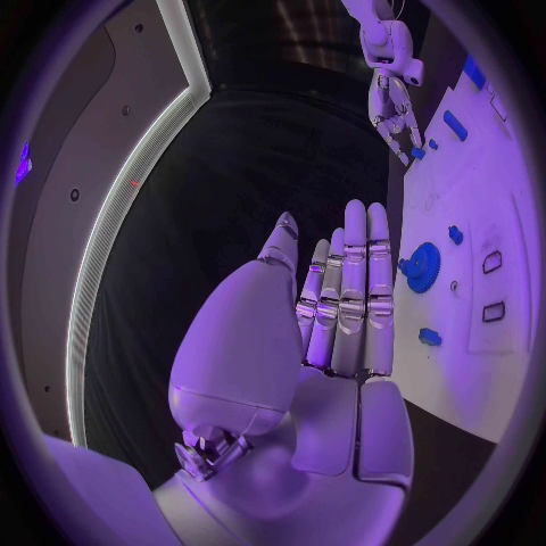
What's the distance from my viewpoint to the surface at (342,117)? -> 26.0 inches
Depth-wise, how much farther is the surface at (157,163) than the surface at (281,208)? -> 9.7 inches
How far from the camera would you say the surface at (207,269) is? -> 23.7 inches
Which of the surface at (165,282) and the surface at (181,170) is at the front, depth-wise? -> the surface at (165,282)
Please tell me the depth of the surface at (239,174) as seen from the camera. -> 26.3 inches
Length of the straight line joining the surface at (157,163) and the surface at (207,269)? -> 37.2 inches
